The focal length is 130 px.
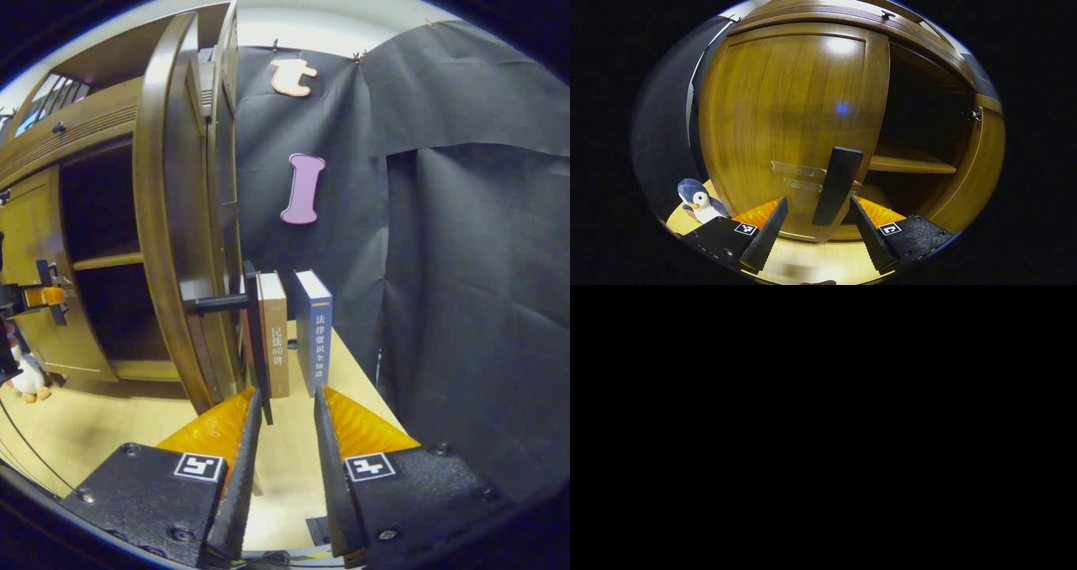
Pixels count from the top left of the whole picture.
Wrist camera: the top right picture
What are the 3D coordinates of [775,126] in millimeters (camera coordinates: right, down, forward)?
(-57, -23, 145)

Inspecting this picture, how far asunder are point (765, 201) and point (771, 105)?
0.18 meters

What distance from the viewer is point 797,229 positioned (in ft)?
0.73

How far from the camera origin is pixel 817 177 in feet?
0.54

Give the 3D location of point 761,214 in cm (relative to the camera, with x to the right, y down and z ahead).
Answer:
(-5.7, 7.5, 8.9)

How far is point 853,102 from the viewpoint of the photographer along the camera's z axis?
0.13 metres

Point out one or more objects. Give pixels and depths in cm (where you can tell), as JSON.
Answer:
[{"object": "light wooden tabletop", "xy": [807, 261]}, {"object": "shelf", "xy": [911, 164], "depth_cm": 16.6}, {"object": "plush penguin", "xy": [697, 200]}, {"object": "small knob", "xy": [888, 15]}]

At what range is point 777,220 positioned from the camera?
97mm

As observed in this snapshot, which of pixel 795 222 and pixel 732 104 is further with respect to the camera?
pixel 795 222

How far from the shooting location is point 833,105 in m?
0.13

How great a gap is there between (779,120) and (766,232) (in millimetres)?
132

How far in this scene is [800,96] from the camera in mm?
132

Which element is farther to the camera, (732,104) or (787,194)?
(787,194)

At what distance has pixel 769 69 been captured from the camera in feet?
0.39

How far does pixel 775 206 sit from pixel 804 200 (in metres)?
0.08

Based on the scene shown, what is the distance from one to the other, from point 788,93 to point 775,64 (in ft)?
0.15

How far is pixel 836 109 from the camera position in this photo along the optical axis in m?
0.14

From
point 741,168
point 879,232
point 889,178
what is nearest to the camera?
point 879,232
